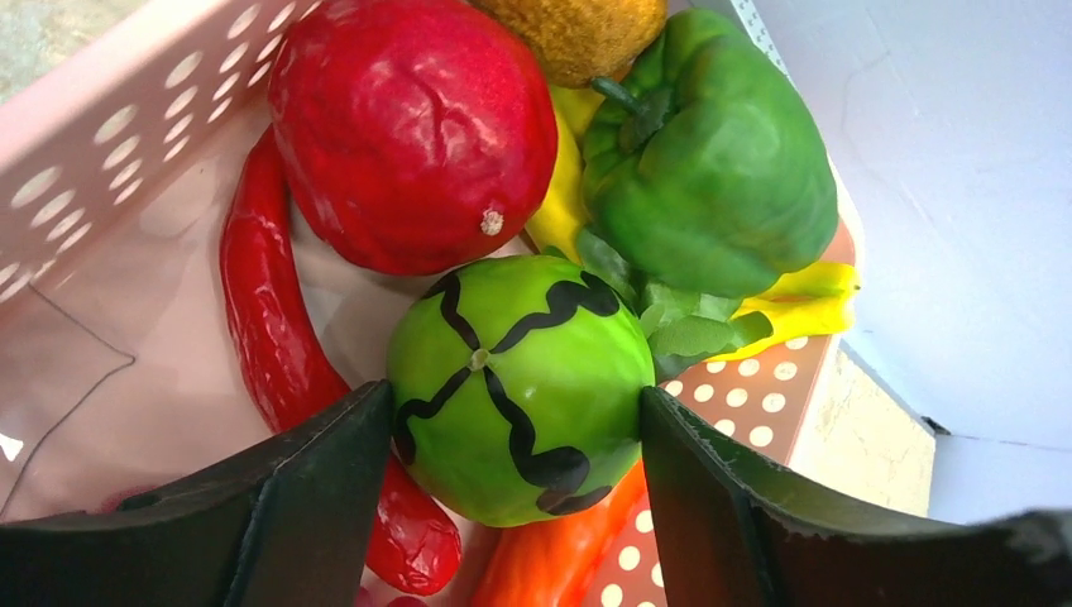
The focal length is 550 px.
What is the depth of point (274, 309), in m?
0.15
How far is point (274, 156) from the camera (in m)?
0.16
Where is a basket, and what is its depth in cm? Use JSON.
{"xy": [132, 129], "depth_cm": 9.5}
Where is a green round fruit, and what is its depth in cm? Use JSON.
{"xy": [518, 357], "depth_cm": 12.8}
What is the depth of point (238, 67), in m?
0.12
